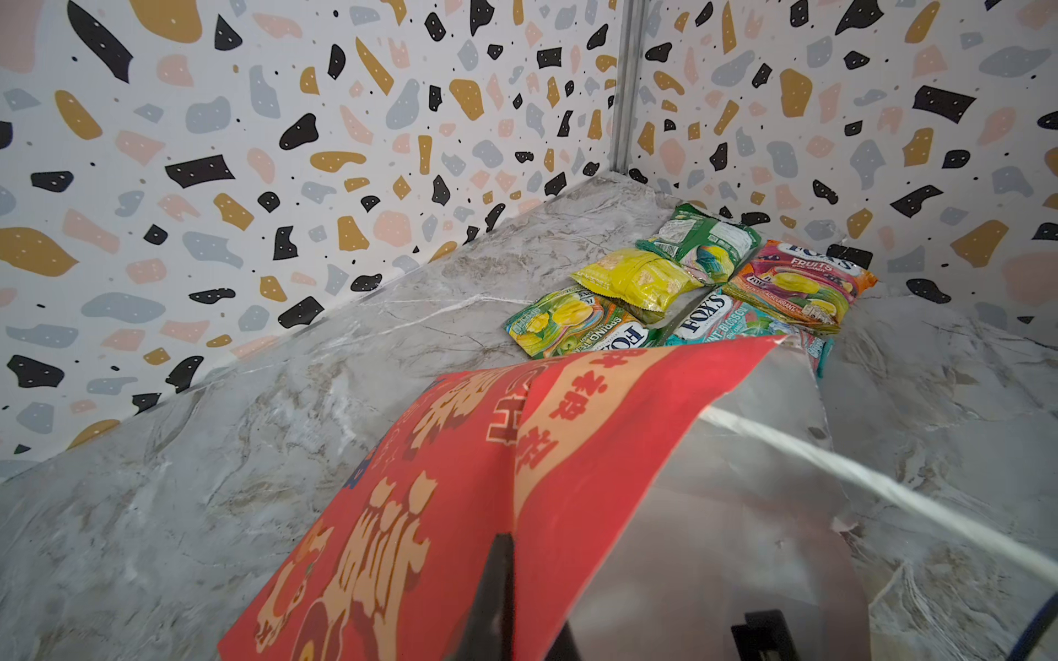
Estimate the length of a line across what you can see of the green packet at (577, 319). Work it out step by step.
Physical size ≈ 15.6 cm
Edges: (504, 327), (632, 314)
Apparent size = √((632 - 504)² + (327 - 314)²) = 129 px
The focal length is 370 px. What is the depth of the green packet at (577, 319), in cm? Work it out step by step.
Depth = focal length × physical size / apparent size = 370 × 15.6 / 129 = 44.7 cm
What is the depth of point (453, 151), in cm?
56.1
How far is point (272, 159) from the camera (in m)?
0.429
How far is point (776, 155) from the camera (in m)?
0.572
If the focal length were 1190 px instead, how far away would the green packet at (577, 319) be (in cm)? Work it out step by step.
Depth = focal length × physical size / apparent size = 1190 × 15.6 / 129 = 143.9 cm
